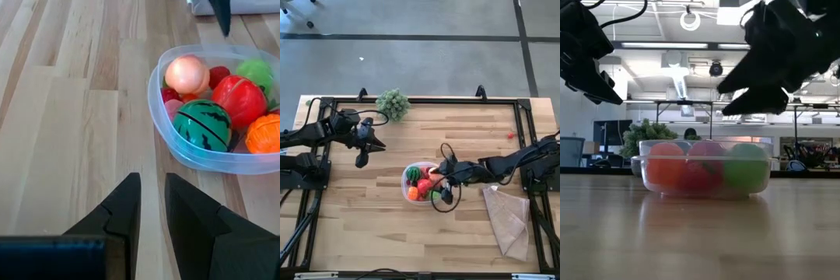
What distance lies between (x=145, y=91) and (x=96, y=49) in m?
0.111

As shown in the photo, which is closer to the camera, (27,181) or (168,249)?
(168,249)

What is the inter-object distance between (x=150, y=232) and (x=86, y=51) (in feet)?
0.905

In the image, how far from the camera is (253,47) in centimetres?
41.3

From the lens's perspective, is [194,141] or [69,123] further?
[69,123]

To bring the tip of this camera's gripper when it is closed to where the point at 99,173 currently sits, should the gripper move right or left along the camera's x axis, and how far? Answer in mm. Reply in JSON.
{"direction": "left", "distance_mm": 51}

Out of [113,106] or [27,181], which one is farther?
[113,106]

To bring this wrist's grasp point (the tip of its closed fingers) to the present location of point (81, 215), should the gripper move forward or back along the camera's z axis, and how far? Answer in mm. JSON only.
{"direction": "forward", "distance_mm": 128}

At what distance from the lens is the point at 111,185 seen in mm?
257

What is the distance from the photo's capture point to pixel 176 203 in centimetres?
8.6

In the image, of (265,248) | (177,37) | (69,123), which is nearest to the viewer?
(265,248)

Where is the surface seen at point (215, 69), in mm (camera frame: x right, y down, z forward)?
(96, -89, 321)

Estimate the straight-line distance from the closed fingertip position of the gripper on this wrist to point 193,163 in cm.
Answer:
16.2

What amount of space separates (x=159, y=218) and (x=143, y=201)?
23 mm

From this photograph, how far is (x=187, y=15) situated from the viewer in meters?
0.455

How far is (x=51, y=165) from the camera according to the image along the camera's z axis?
0.264m

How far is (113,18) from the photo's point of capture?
0.433 m

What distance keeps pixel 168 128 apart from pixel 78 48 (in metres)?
0.211

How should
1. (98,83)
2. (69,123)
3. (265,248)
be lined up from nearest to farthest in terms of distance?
(265,248), (69,123), (98,83)

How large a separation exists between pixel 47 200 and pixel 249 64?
0.898 ft

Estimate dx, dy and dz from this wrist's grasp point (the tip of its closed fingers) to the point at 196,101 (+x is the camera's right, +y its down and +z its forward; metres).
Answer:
(0.050, -0.059, 0.149)

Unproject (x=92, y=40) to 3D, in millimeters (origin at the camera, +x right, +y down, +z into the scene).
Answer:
(-74, -157, 394)

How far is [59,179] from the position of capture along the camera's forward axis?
256 millimetres

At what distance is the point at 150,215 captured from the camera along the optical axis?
24.2cm

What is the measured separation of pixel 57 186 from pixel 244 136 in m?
0.209

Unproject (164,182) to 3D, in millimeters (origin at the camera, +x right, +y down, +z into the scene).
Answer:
(25, 45, 263)

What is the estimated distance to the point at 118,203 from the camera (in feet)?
0.248
